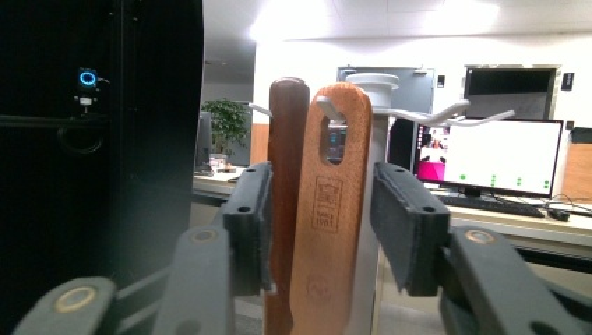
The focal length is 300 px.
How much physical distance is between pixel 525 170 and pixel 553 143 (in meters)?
0.158

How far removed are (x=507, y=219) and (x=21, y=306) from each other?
1995 millimetres

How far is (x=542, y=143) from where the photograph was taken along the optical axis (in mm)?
1342

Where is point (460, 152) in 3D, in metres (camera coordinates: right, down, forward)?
(0.822, -0.073, 1.500)

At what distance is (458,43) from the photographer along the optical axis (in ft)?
13.478

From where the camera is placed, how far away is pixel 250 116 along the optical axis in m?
5.270

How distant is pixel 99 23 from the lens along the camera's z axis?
1.331 m

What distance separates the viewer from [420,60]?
4.298 m

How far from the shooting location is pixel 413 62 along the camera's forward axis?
433.1 centimetres

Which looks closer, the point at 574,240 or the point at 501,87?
the point at 574,240

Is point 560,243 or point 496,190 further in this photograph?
point 496,190

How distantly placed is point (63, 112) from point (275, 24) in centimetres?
378.3

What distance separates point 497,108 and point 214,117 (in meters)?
4.086

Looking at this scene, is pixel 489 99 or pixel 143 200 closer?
pixel 143 200

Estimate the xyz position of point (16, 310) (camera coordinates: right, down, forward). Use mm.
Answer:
(-1102, 566, 1195)

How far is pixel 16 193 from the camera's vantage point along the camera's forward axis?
1.153 m

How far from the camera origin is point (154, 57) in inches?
54.11

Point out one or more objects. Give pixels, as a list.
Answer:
- dark wooden handle (288, 152)
